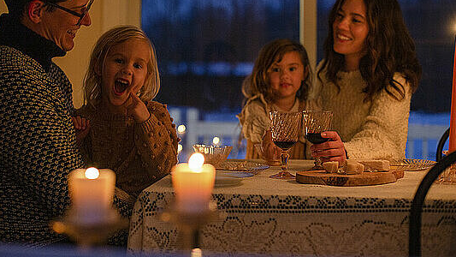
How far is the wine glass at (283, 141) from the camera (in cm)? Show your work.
Edges: (286, 111), (286, 179)
Physical size ≈ 17.3 cm
Size in pixels = 179 − 111 = 68 px
Focal length ≈ 1240 px
Depth = focal length × physical size / size in pixels = 1240 × 17.3 / 68 = 315.5 cm
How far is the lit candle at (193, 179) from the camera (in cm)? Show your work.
Edges: (194, 153), (194, 213)
Physical size ≈ 9.9 cm
Size in pixels = 213 − 153 = 60 px
Depth = focal length × physical size / size in pixels = 1240 × 9.9 / 60 = 204.6 cm
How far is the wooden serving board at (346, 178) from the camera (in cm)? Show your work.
Edges: (295, 178), (397, 178)
Physical size ≈ 24.7 cm
Size in pixels = 397 − 295 = 102 px
Depth = focal length × physical size / size in pixels = 1240 × 24.7 / 102 = 300.3 cm
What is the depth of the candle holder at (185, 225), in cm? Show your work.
Edges: (159, 215), (218, 215)
Physical size ≈ 9.2 cm
Size in pixels = 218 − 159 = 59 px
Depth = focal length × physical size / size in pixels = 1240 × 9.2 / 59 = 193.4 cm
